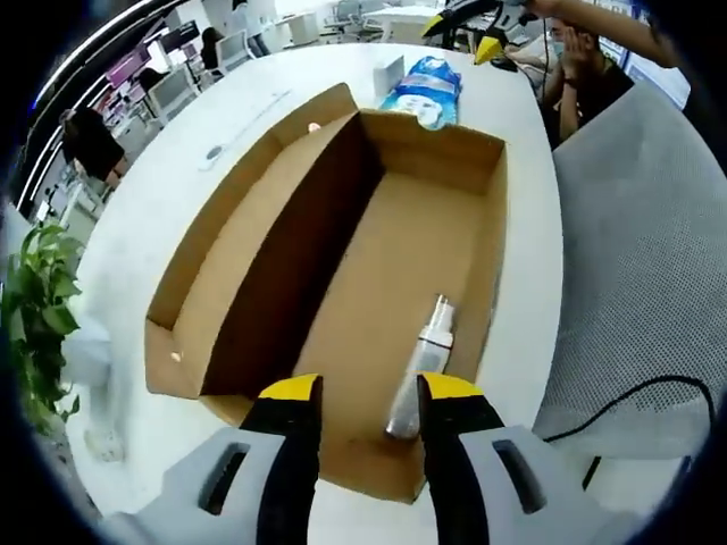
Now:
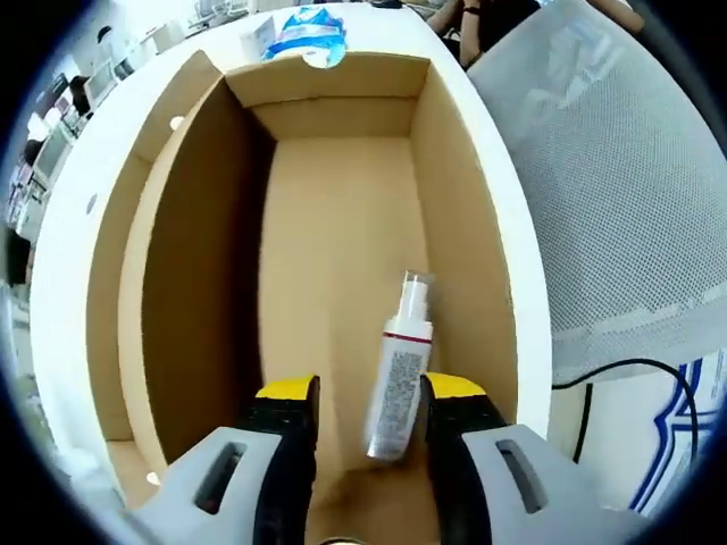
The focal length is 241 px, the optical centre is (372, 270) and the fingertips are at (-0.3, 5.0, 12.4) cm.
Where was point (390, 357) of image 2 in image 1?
[419, 356]
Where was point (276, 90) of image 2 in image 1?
[393, 133]
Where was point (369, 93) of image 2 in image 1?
[459, 156]
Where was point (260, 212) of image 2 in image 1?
[356, 223]
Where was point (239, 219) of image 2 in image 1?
[340, 218]
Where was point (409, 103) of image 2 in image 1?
[487, 172]
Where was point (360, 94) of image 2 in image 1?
[452, 156]
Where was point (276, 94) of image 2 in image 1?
[392, 136]
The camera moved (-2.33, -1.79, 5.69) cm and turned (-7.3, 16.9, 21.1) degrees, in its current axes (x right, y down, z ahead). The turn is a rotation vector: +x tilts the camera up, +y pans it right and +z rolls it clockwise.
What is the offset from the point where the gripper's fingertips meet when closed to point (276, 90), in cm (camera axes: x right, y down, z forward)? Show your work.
In image 1: (393, 133)
Lens distortion: too large to triangulate
Depth ≈ 13.1 cm
Right of the camera ≈ -7.1 cm
Down from the camera ≈ -13.4 cm
Offset = (right, down, depth) - fingertips = (-7.1, -13.4, 13.1) - (-0.3, 5.0, 12.4) = (-6.8, -18.4, 0.7) cm
If I closed now, would that point be between the fingertips? no
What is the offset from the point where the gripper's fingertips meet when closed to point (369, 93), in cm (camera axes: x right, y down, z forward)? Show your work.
In image 1: (459, 156)
Lens distortion: too large to triangulate
Depth ≈ 14.9 cm
Right of the camera ≈ -0.2 cm
Down from the camera ≈ -13.7 cm
Offset = (right, down, depth) - fingertips = (-0.2, -13.7, 14.9) - (-0.3, 5.0, 12.4) = (0.1, -18.7, 2.5) cm
If I closed now, would that point be between the fingertips? no
